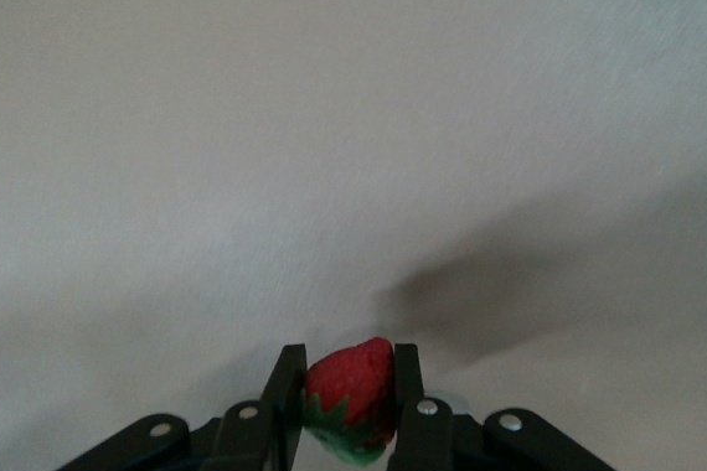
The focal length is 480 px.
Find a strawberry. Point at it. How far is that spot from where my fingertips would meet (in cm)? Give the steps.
Where the fingertips would meet: at (349, 368), depth ≈ 16.4 cm
Strawberry: at (349, 387), depth ≈ 13.4 cm
Ahead = object depth − fingertip depth = 13.4 − 16.4 = -3.0 cm
Right of the fingertips ≈ 0.2 cm
Down from the fingertips ≈ -0.5 cm
Straight-line distance = √(ahead² + right² + down²) = √((-3.0)² + 0.2² + (-0.5)²) = 3.0 cm
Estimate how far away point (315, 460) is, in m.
0.20
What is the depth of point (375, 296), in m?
0.18
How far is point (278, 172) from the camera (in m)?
0.19
